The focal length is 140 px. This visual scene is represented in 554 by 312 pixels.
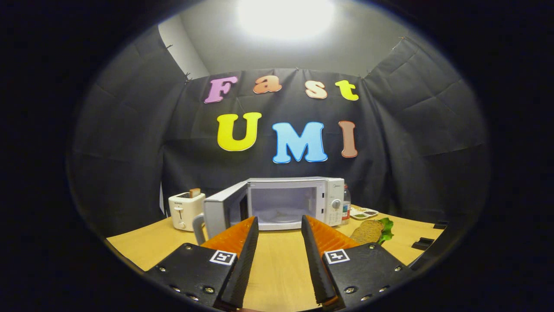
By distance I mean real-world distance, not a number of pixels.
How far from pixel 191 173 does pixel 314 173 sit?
83.2 cm

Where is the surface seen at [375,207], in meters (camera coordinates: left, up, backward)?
(-0.707, -0.396, -0.843)

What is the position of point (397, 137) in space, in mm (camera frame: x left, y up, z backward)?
(-836, 198, -744)

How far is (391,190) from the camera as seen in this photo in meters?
0.77

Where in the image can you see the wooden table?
(279, 260)

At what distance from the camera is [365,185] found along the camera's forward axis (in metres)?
0.90

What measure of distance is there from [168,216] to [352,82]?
85.00 inches

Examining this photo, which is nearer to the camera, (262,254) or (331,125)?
(262,254)

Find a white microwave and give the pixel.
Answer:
[298,200]

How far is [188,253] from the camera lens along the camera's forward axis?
5.6 centimetres

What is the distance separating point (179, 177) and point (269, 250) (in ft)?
2.75

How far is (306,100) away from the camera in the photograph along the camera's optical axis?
0.98 m

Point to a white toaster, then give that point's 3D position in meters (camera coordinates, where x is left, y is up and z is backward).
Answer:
(185, 209), at (0.375, -0.217, -0.434)

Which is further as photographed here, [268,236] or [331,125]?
[331,125]

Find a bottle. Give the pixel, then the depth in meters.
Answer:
(346, 204), 0.540 meters

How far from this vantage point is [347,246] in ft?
0.25

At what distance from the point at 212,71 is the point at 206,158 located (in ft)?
8.16

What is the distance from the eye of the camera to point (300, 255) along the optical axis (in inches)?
13.19

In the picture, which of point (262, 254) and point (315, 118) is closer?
point (262, 254)

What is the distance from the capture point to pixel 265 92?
98.7 centimetres

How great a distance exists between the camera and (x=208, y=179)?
33.31 inches
